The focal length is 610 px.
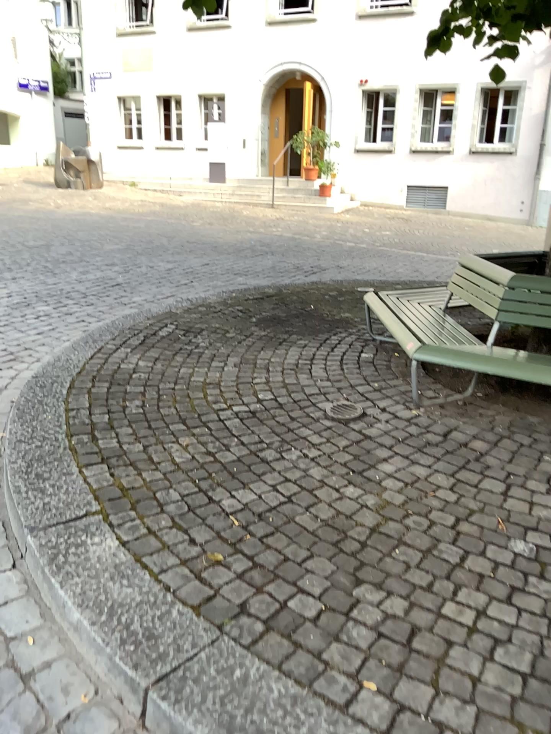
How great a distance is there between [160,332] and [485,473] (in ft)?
8.89

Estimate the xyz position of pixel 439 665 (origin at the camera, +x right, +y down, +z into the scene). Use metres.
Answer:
(0.45, 0.83, 1.67)

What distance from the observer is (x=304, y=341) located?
457 cm

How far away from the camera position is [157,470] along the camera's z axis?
2.63 m

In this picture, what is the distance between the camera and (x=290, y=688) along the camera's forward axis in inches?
61.6

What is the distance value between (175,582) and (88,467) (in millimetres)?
861

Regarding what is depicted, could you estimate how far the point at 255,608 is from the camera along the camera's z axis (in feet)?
6.07

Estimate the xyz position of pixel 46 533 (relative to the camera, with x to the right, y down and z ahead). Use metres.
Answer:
(-0.82, 0.60, 2.16)

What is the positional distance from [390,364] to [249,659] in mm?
2684

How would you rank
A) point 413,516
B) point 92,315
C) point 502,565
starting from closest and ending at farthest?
point 502,565 → point 413,516 → point 92,315

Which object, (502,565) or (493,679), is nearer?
(493,679)

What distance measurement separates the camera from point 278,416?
10.7 feet

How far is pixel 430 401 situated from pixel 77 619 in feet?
7.51

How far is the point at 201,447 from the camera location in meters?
2.88

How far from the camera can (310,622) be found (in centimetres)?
181

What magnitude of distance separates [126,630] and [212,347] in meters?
2.76

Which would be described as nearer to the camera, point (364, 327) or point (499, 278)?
point (499, 278)

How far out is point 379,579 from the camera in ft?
6.62

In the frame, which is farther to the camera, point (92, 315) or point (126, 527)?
point (92, 315)

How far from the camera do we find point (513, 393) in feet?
12.1

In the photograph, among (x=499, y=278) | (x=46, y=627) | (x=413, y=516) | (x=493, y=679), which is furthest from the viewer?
(x=499, y=278)

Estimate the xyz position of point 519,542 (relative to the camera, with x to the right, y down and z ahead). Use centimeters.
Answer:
(90, 66, 225)

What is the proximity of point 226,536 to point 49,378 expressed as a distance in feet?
6.11
